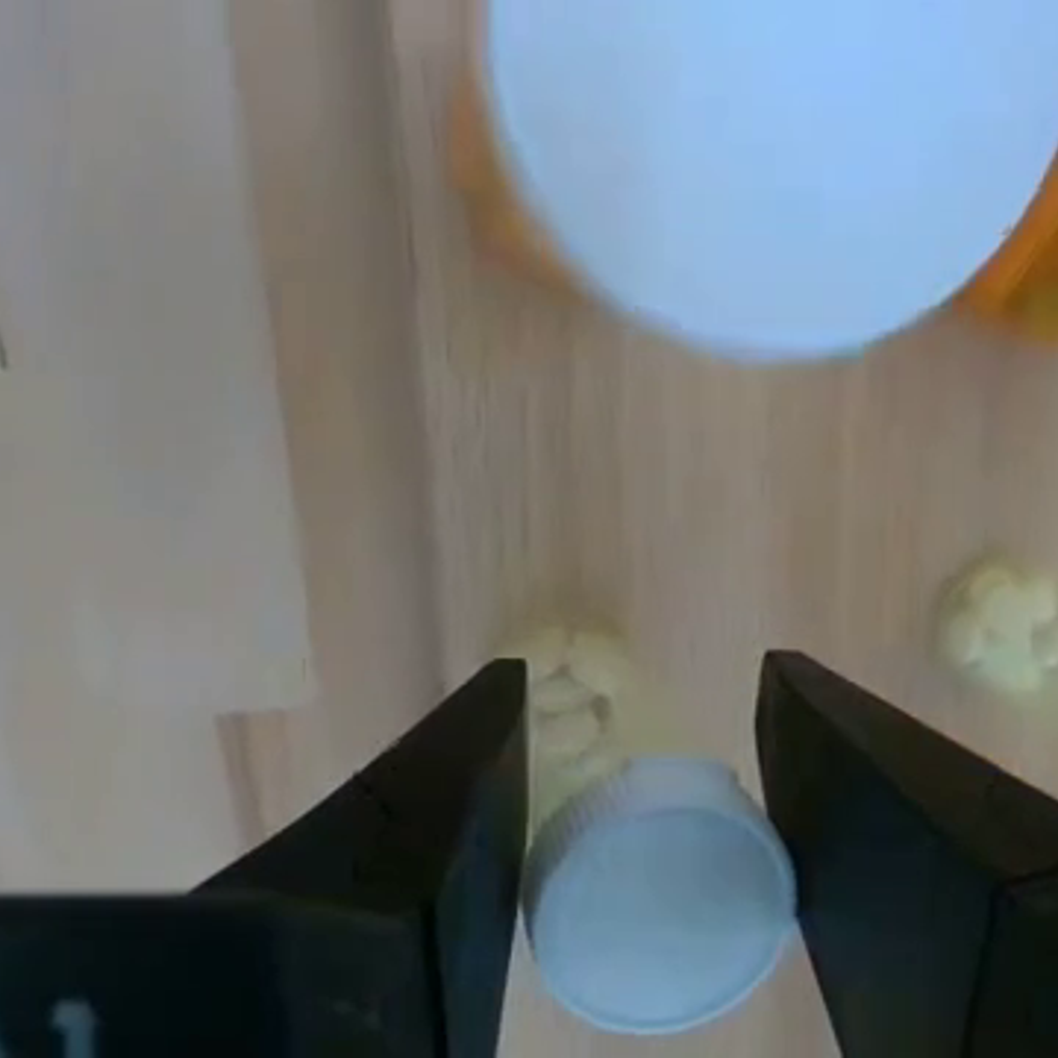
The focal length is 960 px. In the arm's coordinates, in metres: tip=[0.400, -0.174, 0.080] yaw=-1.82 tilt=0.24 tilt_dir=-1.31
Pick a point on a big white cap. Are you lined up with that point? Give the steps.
Big white cap: at (774, 133)
Spot straight below the gripper: (646, 697)
Offset right in the image ≈ -0.002 m
Offset up in the image ≈ 0.055 m
Image right, in the arm's axes = (cos(yaw), sin(yaw)) = (cos(-1.82), sin(-1.82)) = (-0.247, -0.969)
Image up, in the arm's axes = (-sin(yaw), cos(yaw)) = (0.969, -0.247)
Move = offset right · image right + offset up · image up = -0.002 · (-0.247, -0.969) + 0.055 · (0.969, -0.247) = (0.054, -0.012) m
New position = tip + move = (0.400, -0.174) + (0.054, -0.012) = (0.454, -0.186) m
Distance to move = √(0.054² + (-0.012)²) = 0.055 m
Lined up (within 0.02 m)? 0.055 ≥ 0.02, so no
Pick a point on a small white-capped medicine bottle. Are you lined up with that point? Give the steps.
Small white-capped medicine bottle: at (659, 897)
Spot straight below the gripper: (646, 697)
Offset right in the image ≈ -0.006 m
Offset up in the image ≈ -0.009 m
Image right, in the arm's axes = (cos(yaw), sin(yaw)) = (cos(-1.82), sin(-1.82)) = (-0.247, -0.969)
Image up, in the arm's axes = (-sin(yaw), cos(yaw)) = (0.969, -0.247)
Move = offset right · image right + offset up · image up = -0.006 · (-0.247, -0.969) + (-0.009) · (0.969, -0.247) = (-0.007, 0.008) m
New position = tip + move = (0.400, -0.174) + (-0.007, 0.008) = (0.393, -0.166) m
Distance to move = √((-0.007)² + 0.008²) = 0.011 m
Lined up (within 0.02 m)? 0.011 < 0.02, so yes
